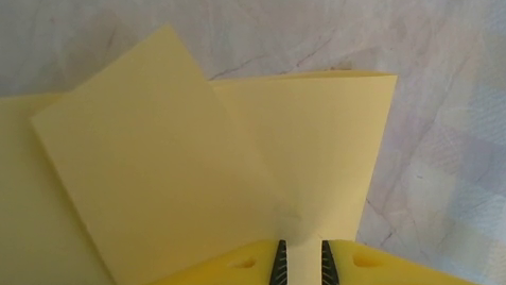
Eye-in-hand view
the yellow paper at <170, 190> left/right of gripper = left
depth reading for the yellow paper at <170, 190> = 66 mm
